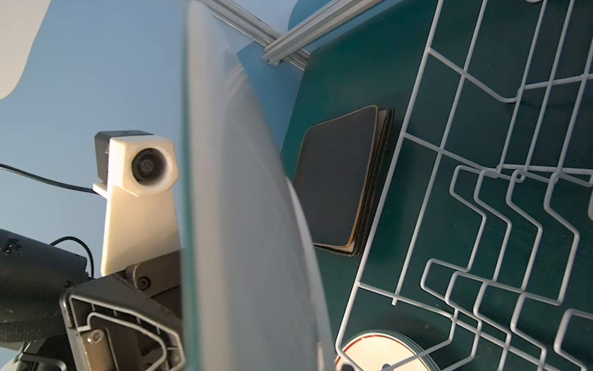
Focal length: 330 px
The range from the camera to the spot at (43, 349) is 10 in.
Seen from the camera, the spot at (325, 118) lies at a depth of 26 in.
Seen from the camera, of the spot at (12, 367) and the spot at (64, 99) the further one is the spot at (64, 99).
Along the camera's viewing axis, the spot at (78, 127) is 26 in out.
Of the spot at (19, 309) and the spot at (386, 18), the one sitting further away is the spot at (386, 18).
